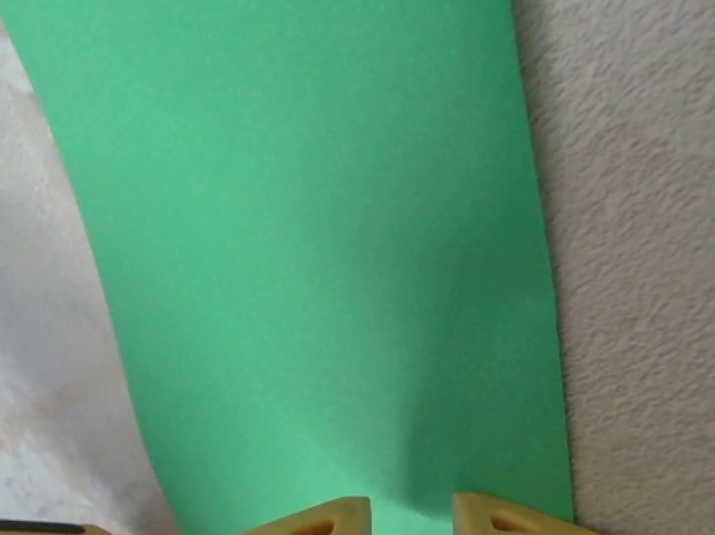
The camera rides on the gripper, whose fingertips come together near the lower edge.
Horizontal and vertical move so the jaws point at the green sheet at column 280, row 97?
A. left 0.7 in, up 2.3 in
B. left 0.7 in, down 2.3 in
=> A.
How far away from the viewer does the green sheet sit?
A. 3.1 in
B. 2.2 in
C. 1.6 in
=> A.
